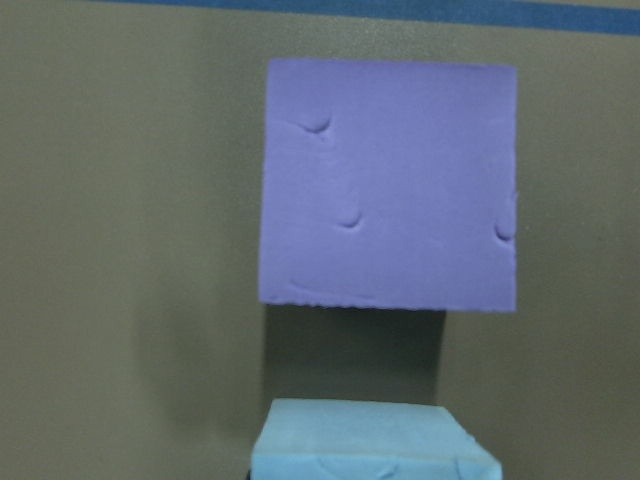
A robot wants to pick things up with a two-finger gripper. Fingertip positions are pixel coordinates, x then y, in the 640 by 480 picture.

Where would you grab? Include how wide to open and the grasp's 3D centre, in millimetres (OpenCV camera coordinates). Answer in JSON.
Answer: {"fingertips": [[230, 207], [521, 241]], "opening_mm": 88, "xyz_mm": [17, -4, 138]}

